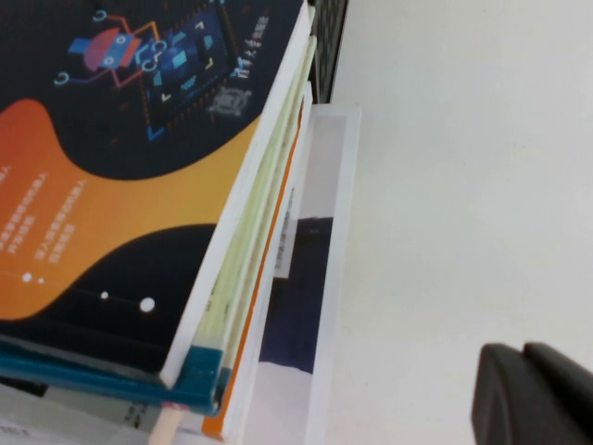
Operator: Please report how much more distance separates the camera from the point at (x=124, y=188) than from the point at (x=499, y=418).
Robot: approximately 103 mm
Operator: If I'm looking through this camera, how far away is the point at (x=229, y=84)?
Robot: approximately 225 mm
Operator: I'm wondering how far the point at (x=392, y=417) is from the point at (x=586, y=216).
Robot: approximately 174 mm
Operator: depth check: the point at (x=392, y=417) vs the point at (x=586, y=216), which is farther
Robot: the point at (x=586, y=216)
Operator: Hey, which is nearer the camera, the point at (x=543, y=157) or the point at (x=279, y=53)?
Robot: the point at (x=279, y=53)
